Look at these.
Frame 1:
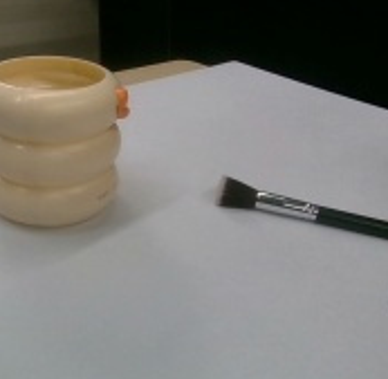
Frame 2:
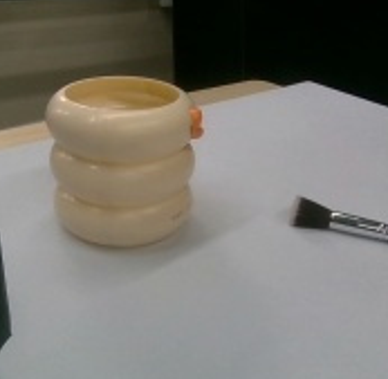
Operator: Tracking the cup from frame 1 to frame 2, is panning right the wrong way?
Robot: no
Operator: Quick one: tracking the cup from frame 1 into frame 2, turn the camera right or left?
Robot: right
